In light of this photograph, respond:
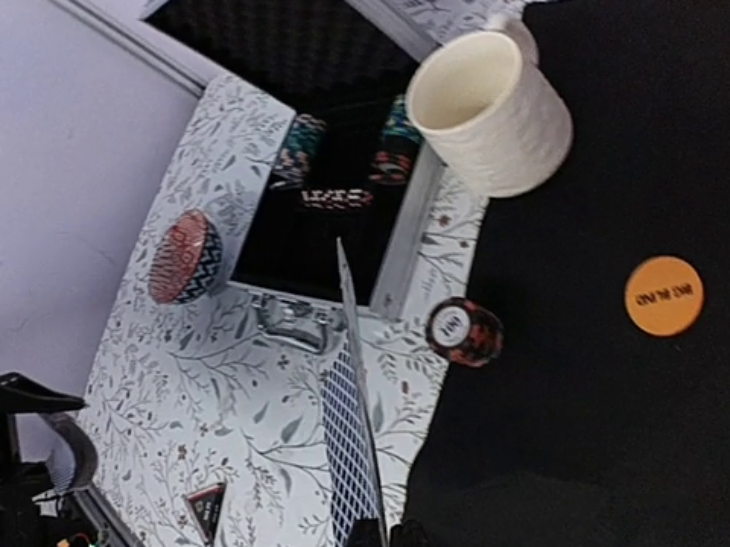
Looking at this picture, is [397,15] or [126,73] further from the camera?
[126,73]

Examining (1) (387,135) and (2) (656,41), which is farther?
(1) (387,135)

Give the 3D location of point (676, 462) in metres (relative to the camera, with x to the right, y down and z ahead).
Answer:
(0.169, 0.103, 0.234)

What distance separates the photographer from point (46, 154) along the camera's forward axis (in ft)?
2.424

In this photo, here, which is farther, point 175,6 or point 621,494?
point 175,6

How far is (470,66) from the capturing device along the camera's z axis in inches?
13.86

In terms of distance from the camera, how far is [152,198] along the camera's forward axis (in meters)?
0.892

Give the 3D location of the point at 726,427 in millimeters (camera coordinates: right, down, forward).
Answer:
(193, 83, 223)

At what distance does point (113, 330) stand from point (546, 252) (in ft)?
2.221

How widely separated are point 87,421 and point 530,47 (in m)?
0.783

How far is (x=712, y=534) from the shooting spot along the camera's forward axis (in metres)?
0.206

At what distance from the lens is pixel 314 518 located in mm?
380

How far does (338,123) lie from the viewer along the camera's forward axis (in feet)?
1.676

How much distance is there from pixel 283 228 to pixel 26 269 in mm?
531

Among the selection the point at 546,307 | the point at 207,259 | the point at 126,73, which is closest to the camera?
the point at 546,307

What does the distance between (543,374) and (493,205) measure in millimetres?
136

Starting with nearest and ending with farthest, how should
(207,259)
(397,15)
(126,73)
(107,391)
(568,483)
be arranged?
(568,483), (397,15), (207,259), (107,391), (126,73)

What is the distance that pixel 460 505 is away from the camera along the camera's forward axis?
0.307m

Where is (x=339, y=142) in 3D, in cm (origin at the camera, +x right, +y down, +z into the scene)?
(-2.6, -13.5, 52.3)

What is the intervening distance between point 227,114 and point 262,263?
1.207 ft

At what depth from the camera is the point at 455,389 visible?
34.3 cm

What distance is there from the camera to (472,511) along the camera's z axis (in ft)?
0.988

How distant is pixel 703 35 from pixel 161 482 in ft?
2.237
